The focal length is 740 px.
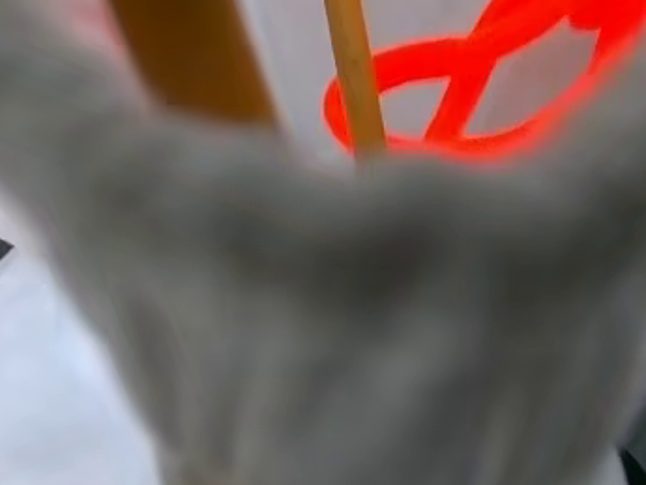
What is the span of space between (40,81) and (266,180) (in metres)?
0.029

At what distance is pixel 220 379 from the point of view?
0.247 feet

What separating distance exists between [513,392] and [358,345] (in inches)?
0.66

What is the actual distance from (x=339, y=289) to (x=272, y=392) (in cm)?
1.2

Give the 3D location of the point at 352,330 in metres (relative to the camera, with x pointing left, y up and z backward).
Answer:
(-0.003, -0.009, -0.073)

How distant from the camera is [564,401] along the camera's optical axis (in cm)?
7.5

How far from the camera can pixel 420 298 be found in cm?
7.4

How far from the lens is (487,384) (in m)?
0.074

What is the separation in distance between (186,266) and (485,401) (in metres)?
0.033

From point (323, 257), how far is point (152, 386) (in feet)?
0.075

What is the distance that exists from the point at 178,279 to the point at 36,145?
0.023 m

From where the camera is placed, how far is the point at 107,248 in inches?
3.08

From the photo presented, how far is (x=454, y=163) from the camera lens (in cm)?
8.1

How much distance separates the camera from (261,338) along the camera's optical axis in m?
0.074

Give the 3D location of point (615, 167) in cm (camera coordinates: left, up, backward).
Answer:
(-3.4, 0.9, -8.4)

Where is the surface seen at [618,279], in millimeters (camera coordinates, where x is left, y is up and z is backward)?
(-33, -4, -82)

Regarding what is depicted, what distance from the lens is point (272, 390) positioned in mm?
74

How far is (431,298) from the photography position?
0.243 feet
